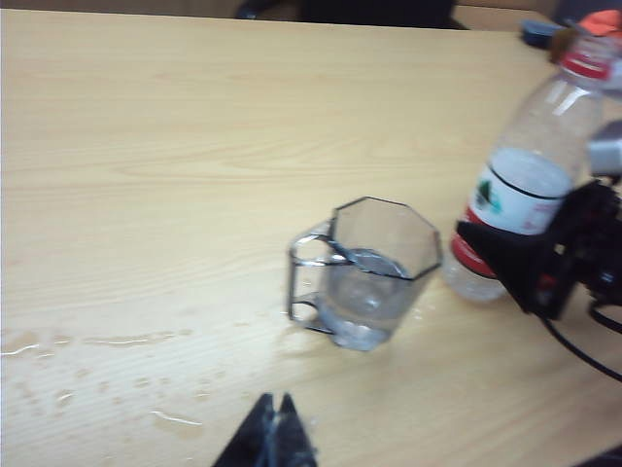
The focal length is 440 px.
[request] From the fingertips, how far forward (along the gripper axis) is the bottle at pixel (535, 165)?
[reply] Roughly 9.9 in.
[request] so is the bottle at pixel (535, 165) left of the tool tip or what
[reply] Nope
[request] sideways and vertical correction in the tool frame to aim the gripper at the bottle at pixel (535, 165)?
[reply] Right 6.6 in, then down 1.4 in.
